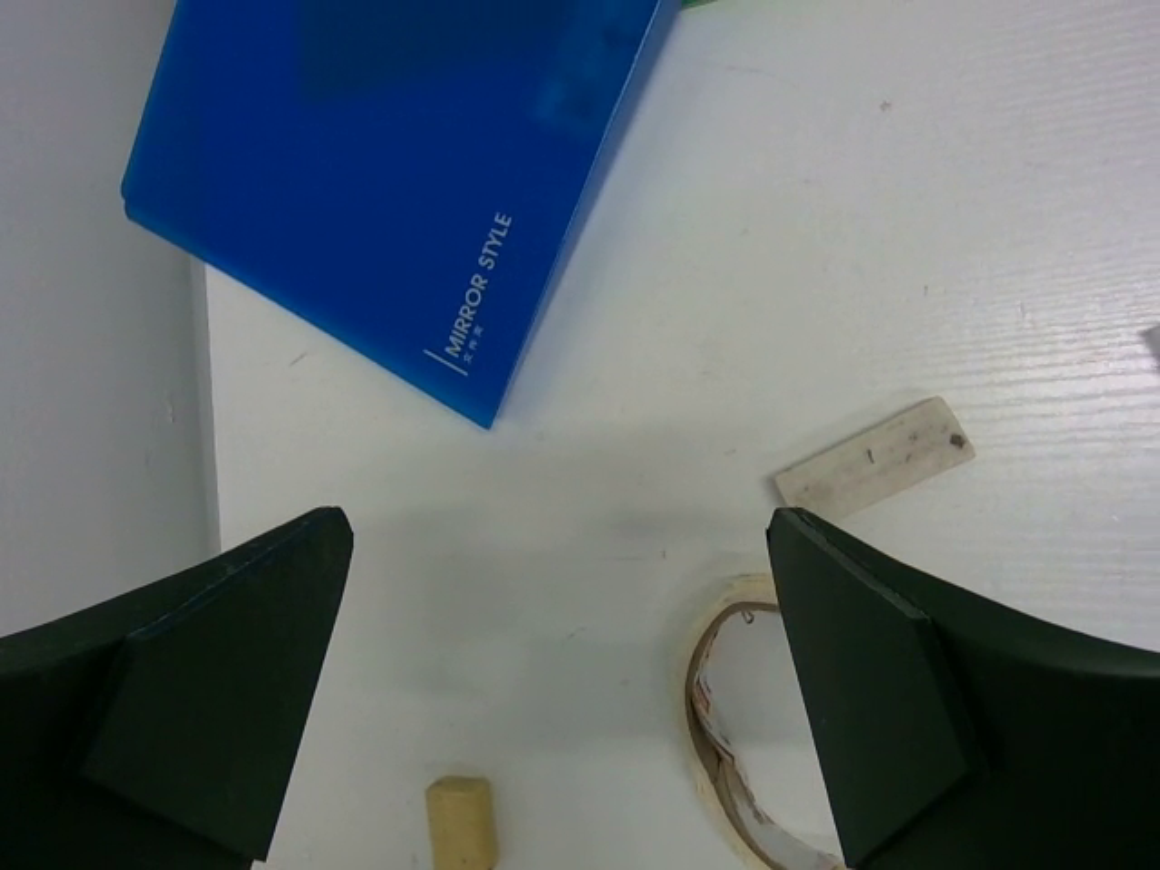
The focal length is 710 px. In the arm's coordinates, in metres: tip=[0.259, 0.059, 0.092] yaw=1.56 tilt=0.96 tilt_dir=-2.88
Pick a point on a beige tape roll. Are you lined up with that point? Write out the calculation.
Beige tape roll: at (763, 843)
Going straight down, the gripper lands at: (671, 499)
Gap right in the image ≈ 0.028 m
Gap up in the image ≈ -0.114 m
Image right, in the arm's axes = (cos(yaw), sin(yaw)) = (cos(1.56), sin(1.56)) = (0.011, 1.000)
Image up, in the arm's axes = (-sin(yaw), cos(yaw)) = (-1.000, 0.011)
Move = gap right * image right + gap up * image up = 0.028 * (0.011, 1.000) + (-0.114) * (-1.000, 0.011) = (0.114, 0.027) m
New position = tip + move = (0.259, 0.059) + (0.114, 0.027) = (0.373, 0.086) m
Distance to move = sqrt(0.114^2 + 0.027^2) = 0.117 m
Lined up (within 0.02 m)? 0.117 >= 0.02, so no
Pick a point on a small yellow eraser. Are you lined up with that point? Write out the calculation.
Small yellow eraser: at (461, 814)
Going straight down, the gripper lands at: (671, 499)
Gap right in the image ≈ -0.079 m
Gap up in the image ≈ -0.116 m
Image right, in the arm's axes = (cos(yaw), sin(yaw)) = (cos(1.56), sin(1.56)) = (0.011, 1.000)
Image up, in the arm's axes = (-sin(yaw), cos(yaw)) = (-1.000, 0.011)
Move = gap right * image right + gap up * image up = -0.079 * (0.011, 1.000) + (-0.116) * (-1.000, 0.011) = (0.115, -0.080) m
New position = tip + move = (0.259, 0.059) + (0.115, -0.080) = (0.374, -0.021) m
Distance to move = sqrt(0.115^2 + (-0.080)^2) = 0.140 m
Lined up (within 0.02 m)? 0.140 >= 0.02, so no
